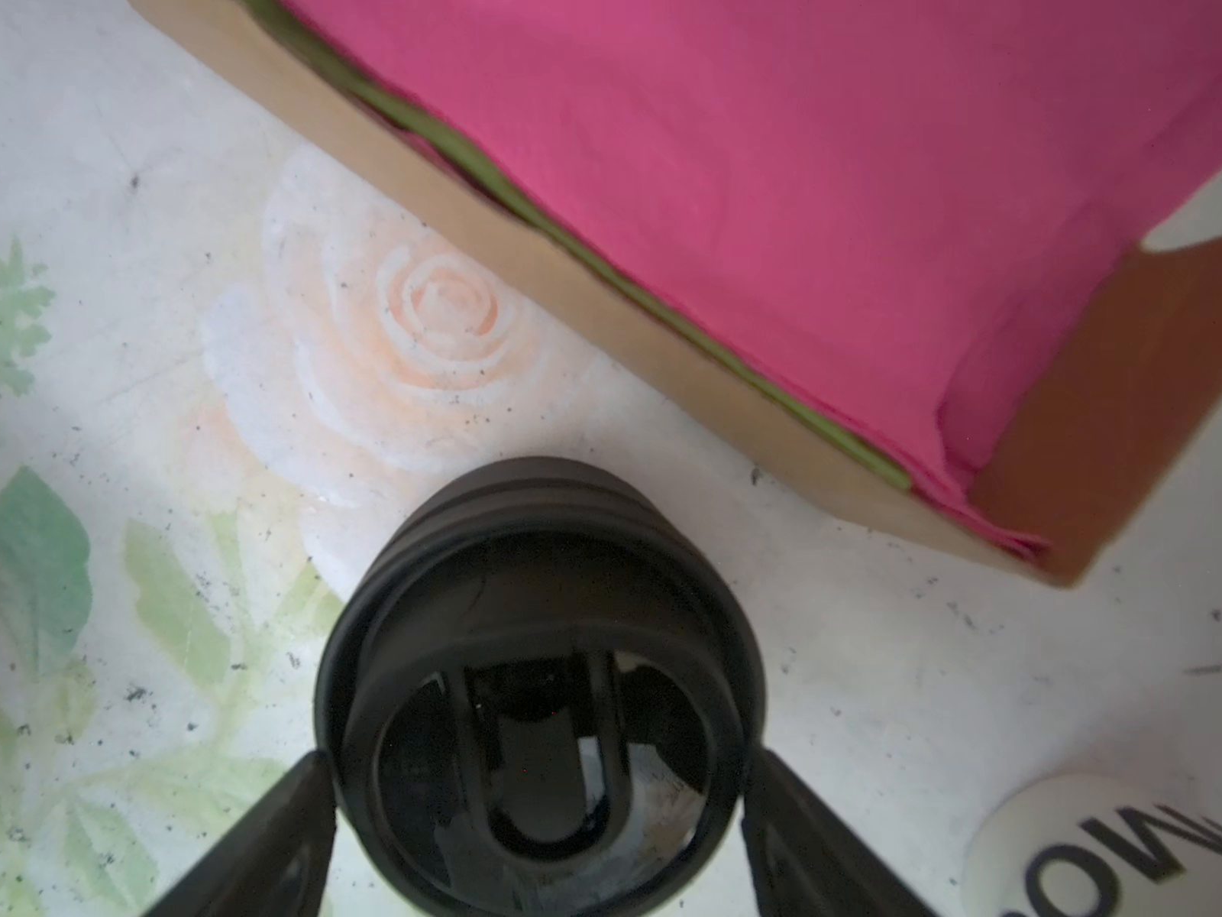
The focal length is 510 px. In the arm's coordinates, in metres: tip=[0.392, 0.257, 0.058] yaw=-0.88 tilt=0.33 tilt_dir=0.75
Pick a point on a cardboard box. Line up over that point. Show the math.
Cardboard box: pixel (1145, 403)
Where the gripper would land: (542, 772)
Gap right in the picture ≈ 0.091 m
Gap up in the picture ≈ 0.063 m
Picture right, in the arm's axes = (cos(yaw), sin(yaw)) = (cos(-0.88), sin(-0.88)) = (0.637, -0.771)
Picture up, in the arm's axes = (-sin(yaw), cos(yaw)) = (0.771, 0.637)
Move = gap right * picture right + gap up * picture up = 0.091 * (0.637, -0.771) + 0.063 * (0.771, 0.637) = (0.107, -0.030) m
New position = tip + move = (0.392, 0.257) + (0.107, -0.030) = (0.499, 0.227) m
Distance to move = sqrt(0.107^2 + (-0.030)^2) = 0.111 m
Lined up before the move (within 0.02 m)? 0.111 >= 0.02, so no
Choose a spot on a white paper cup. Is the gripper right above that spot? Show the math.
White paper cup: pixel (1079, 848)
Where the gripper would land: (542, 772)
Gap right in the picture ≈ 0.128 m
Gap up in the picture ≈ -0.035 m
Picture right, in the arm's axes = (cos(yaw), sin(yaw)) = (cos(-0.88), sin(-0.88)) = (0.637, -0.771)
Picture up, in the arm's axes = (-sin(yaw), cos(yaw)) = (0.771, 0.637)
Move = gap right * picture right + gap up * picture up = 0.128 * (0.637, -0.771) + (-0.035) * (0.771, 0.637) = (0.055, -0.121) m
New position = tip + move = (0.392, 0.257) + (0.055, -0.121) = (0.447, 0.136) m
Distance to move = sqrt(0.055^2 + (-0.121)^2) = 0.133 m
Lined up (within 0.02 m)? 0.133 >= 0.02, so no
